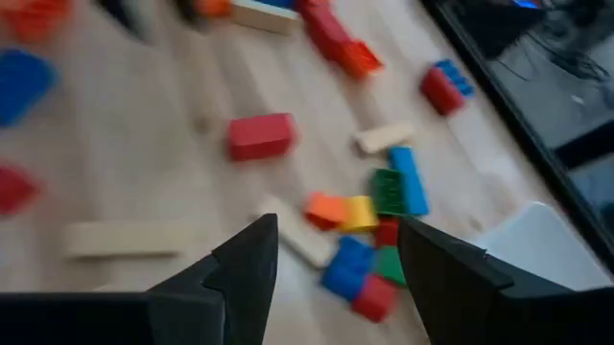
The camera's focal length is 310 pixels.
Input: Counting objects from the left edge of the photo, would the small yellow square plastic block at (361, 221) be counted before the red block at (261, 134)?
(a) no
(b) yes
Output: (a) no
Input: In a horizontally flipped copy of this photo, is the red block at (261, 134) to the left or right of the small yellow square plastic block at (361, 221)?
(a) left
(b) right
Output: (b) right
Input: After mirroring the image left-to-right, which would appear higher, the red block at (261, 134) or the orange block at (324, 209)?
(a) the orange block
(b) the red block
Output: (b) the red block
